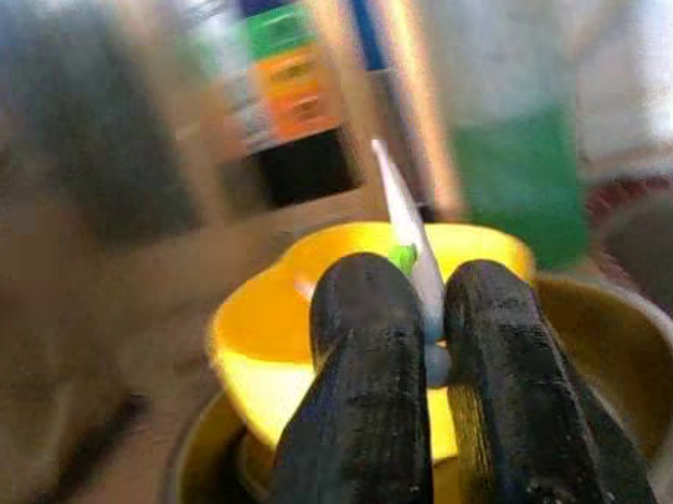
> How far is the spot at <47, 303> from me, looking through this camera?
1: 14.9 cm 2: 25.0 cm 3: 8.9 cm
2
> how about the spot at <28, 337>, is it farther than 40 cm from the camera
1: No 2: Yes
1
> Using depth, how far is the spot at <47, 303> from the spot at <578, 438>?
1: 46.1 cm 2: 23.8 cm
2
